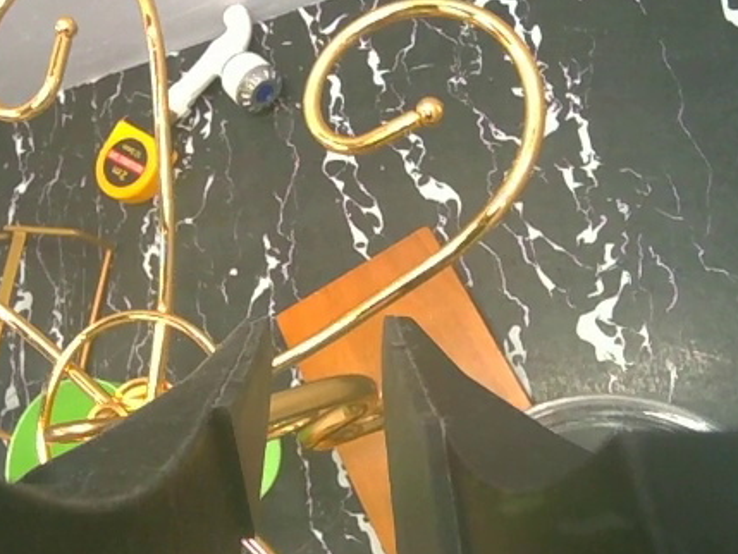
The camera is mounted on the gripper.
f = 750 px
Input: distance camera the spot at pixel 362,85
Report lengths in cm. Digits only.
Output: 54.1
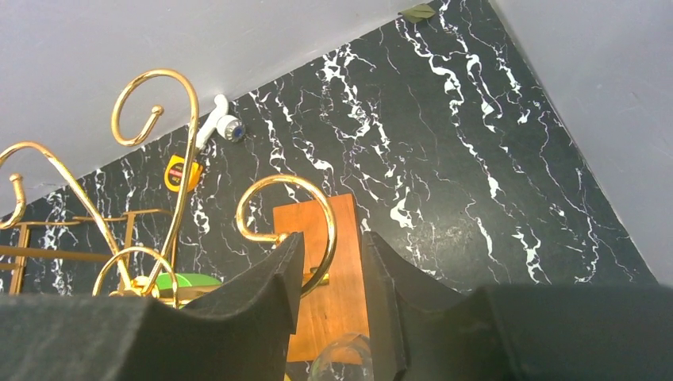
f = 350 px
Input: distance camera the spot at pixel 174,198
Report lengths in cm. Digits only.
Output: 58.0
